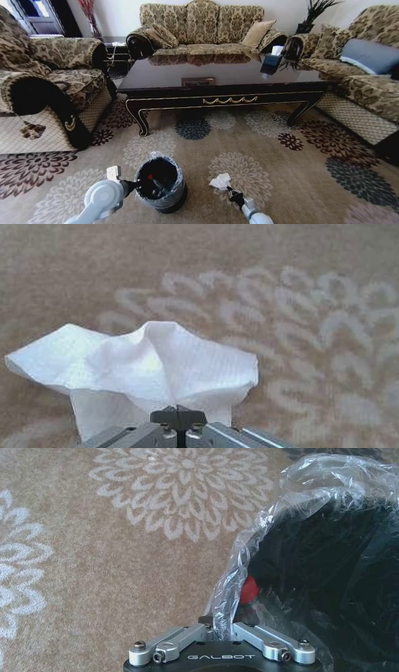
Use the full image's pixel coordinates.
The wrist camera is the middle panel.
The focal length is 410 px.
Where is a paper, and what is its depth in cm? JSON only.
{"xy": [134, 368], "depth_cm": 26.5}
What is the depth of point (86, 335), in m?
0.283
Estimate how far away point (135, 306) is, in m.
0.369
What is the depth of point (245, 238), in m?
0.518
